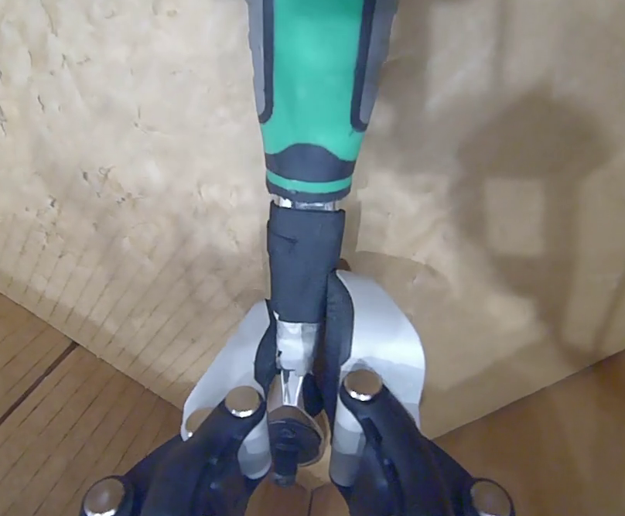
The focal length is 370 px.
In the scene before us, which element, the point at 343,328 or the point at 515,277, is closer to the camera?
the point at 343,328

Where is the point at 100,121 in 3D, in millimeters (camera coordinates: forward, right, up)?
(122, -69, 43)

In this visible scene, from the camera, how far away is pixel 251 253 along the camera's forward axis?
0.141 m

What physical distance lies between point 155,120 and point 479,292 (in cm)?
12.6

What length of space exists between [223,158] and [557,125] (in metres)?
0.100

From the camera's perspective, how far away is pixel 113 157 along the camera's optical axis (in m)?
0.128

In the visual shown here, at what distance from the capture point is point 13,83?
11.9 cm

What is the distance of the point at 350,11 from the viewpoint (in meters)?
0.074

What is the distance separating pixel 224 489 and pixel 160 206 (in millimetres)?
97

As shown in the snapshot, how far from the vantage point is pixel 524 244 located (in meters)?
0.124

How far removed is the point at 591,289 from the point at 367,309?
0.302 ft

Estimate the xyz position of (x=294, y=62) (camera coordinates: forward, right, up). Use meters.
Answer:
(0.080, -0.004, 0.041)

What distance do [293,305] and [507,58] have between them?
88 millimetres

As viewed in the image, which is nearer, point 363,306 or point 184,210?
point 363,306

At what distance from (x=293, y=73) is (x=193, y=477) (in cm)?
8.4

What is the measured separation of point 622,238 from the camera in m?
0.118

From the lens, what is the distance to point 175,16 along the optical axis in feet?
0.338

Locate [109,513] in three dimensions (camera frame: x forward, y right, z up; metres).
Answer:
(0.063, -0.036, -0.046)

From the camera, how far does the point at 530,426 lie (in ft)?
0.502

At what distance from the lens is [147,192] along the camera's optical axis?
13.3 cm
